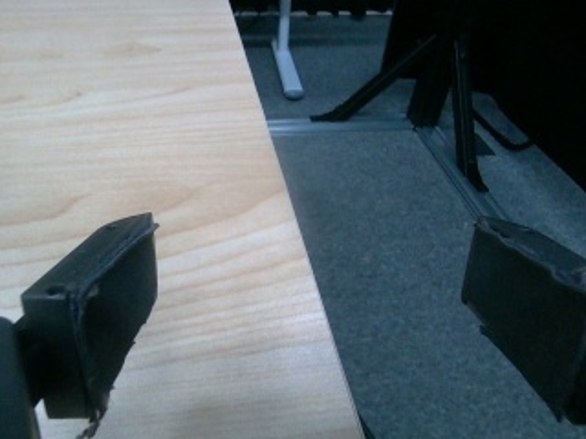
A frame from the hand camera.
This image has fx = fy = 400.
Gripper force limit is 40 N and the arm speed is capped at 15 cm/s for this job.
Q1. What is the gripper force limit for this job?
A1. 40 N

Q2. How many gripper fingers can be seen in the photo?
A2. Two gripper fingers can be seen.

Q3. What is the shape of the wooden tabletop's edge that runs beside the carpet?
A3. A straight line

Q4. I want the depth gap: how far behind the surface at (x=21, y=138) is the surface at (x=493, y=156), in metres?
A4. 1.039 meters

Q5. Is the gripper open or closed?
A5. The gripper is open.

